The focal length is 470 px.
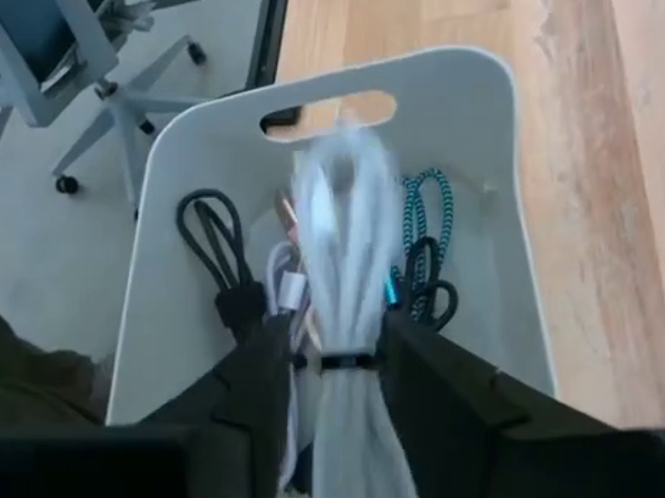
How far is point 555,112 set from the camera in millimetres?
230

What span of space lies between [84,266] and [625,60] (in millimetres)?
1460

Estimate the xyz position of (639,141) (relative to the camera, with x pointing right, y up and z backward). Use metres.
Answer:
(0.133, 0.047, -0.215)

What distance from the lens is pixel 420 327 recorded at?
9.6 cm

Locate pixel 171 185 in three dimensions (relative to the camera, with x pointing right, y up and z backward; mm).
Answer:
(-65, 26, -182)

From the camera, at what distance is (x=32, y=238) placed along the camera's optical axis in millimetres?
1480

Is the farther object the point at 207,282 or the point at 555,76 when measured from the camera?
the point at 555,76

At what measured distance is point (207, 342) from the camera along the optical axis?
0.658ft

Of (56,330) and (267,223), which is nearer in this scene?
(267,223)

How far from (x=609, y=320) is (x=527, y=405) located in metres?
0.150

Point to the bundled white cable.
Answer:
(352, 279)

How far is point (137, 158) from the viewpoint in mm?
1412

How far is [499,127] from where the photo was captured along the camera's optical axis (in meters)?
0.163

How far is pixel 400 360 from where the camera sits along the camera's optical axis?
0.299 ft

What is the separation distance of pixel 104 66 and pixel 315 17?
2.923ft

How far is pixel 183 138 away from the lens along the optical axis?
179 mm

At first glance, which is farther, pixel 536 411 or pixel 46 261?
pixel 46 261

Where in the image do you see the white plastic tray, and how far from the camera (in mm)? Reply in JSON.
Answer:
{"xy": [481, 162], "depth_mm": 187}

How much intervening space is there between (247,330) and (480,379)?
0.464 feet
